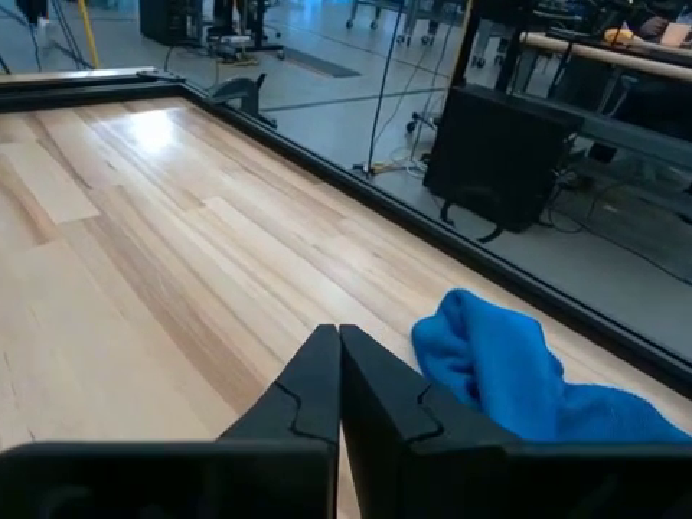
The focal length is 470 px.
pixel <137, 356> depth estimate: 11.7 inches
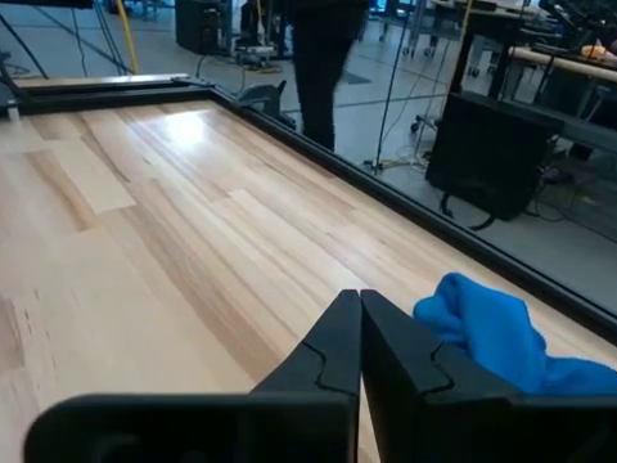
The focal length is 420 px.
pixel <314, 304> depth estimate: 14.1 inches
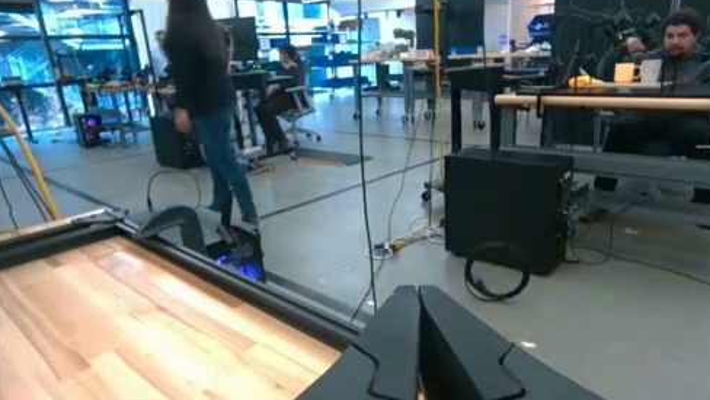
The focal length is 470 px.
pixel <124, 361> depth estimate: 17.3 inches
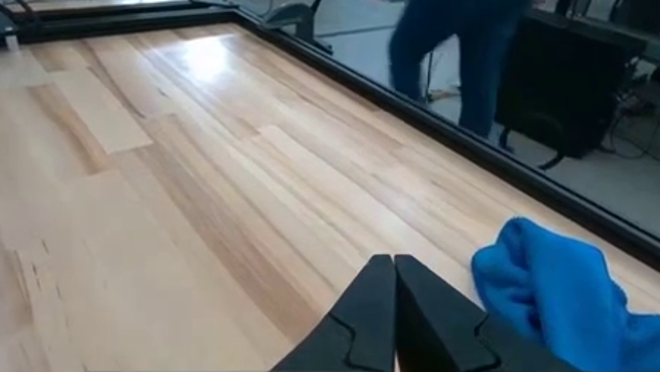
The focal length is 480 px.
pixel <299, 222> depth estimate: 15.0 inches
